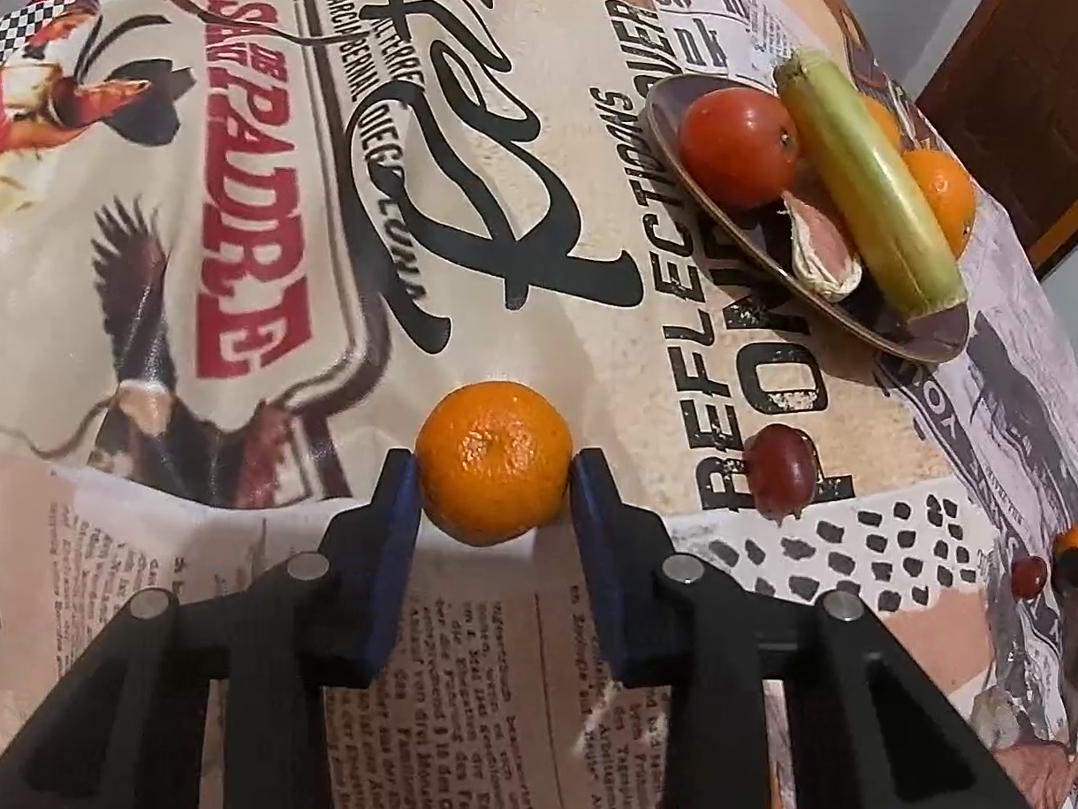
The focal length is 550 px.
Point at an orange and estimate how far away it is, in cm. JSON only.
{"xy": [939, 191], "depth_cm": 18.8}
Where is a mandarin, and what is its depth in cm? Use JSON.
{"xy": [492, 459], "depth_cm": 11.3}
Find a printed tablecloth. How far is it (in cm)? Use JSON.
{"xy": [143, 286], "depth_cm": 13.0}
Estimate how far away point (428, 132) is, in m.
0.190
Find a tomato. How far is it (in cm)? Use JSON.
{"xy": [736, 146], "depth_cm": 17.1}
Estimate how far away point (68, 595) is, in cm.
8.9
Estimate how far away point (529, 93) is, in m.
0.236
